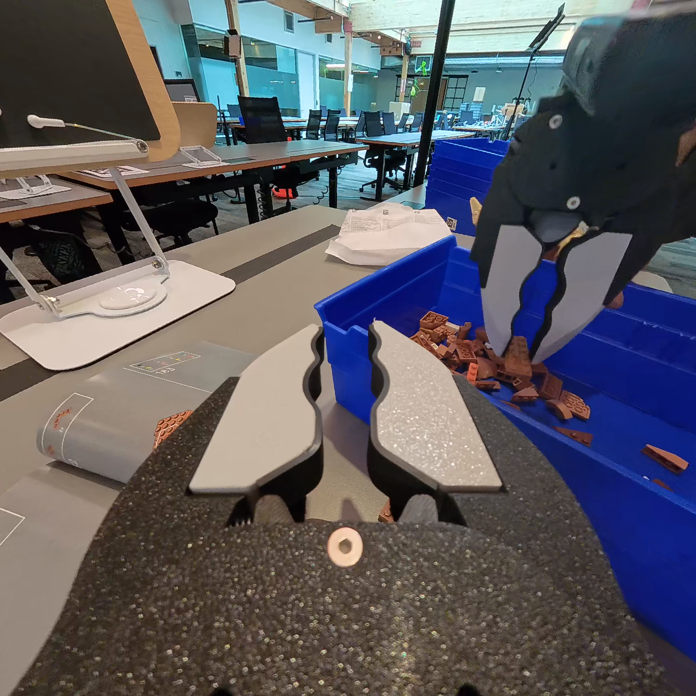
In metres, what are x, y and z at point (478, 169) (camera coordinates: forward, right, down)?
(0.734, 0.328, -0.449)

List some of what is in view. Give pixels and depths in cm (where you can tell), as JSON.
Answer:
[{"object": "instruction booklet", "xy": [124, 406], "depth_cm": 19.6}, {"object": "white tablet stand", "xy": [113, 302], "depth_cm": 35.8}, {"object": "blue bin", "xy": [636, 558], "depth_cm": 13.6}, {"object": "brown studded plate", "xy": [169, 425]}]

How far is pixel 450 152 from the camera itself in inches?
31.34

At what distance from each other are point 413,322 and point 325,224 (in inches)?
17.36

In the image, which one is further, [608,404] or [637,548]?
[608,404]

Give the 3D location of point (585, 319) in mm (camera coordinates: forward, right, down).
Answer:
(183, 149, -18)

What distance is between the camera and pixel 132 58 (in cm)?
34.4

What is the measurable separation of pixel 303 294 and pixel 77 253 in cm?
184.3

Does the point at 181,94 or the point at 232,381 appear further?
the point at 181,94

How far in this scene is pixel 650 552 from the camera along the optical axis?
0.130 m

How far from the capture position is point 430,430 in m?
0.076

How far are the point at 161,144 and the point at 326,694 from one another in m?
0.525

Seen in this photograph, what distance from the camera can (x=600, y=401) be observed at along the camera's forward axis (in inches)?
10.74

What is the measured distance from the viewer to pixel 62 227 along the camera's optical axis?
123.9 cm

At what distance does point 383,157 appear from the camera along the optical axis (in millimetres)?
3973

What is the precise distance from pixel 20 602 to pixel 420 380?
230mm

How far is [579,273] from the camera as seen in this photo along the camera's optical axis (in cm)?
17.6

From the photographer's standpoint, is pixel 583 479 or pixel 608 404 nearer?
pixel 583 479
